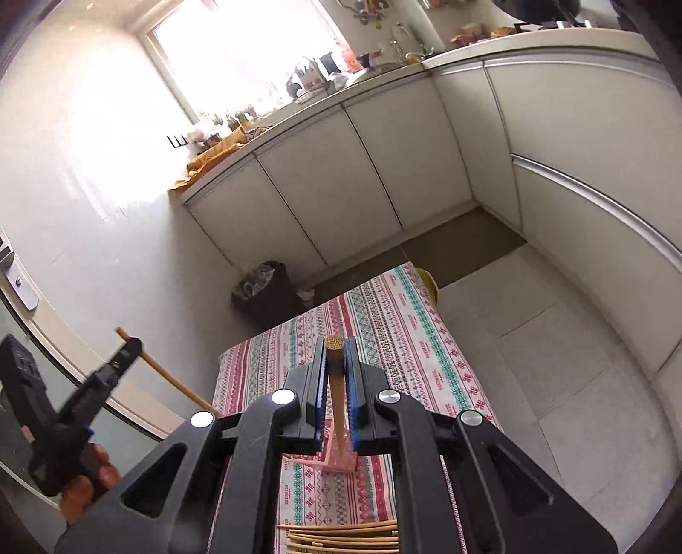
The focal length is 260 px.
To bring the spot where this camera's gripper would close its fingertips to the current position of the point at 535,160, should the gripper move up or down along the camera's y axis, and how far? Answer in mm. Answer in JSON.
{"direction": "up", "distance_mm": 393}

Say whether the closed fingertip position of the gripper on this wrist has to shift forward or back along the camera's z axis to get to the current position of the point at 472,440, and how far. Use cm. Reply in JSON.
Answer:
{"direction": "back", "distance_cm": 7.7}

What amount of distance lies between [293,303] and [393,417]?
1.115 meters

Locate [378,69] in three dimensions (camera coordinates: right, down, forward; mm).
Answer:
(191, -954, 881)

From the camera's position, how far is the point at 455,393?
374mm

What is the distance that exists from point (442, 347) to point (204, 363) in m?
0.742

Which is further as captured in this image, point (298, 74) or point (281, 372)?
point (298, 74)

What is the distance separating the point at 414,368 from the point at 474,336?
43.5 centimetres

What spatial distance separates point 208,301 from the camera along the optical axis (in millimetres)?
959

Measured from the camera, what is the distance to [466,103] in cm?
70.4

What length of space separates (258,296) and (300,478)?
75.5 centimetres

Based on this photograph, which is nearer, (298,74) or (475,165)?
(475,165)

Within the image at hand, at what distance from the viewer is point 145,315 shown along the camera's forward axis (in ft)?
2.076

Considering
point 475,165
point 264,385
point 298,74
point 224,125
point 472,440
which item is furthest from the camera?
point 224,125

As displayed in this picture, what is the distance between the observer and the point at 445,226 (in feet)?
4.036

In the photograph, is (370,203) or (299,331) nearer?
(299,331)

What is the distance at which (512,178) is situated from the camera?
28.39 inches

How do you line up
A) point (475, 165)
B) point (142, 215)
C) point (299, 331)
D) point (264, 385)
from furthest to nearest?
1. point (475, 165)
2. point (142, 215)
3. point (299, 331)
4. point (264, 385)

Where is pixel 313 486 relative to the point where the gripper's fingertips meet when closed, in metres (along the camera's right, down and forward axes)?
(-0.041, 0.319, 0.227)

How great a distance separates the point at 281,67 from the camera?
1.214 m

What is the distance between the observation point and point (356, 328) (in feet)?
1.942

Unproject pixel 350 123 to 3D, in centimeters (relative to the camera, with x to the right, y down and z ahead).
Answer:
(5.6, -63.3, 91.2)

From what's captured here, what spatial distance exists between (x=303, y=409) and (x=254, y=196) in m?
1.113

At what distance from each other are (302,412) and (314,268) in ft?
4.048

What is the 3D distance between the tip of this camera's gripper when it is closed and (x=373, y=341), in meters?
0.429

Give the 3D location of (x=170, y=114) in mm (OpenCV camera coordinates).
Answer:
(-1005, -1017, 1112)

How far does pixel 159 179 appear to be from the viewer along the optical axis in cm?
90.5
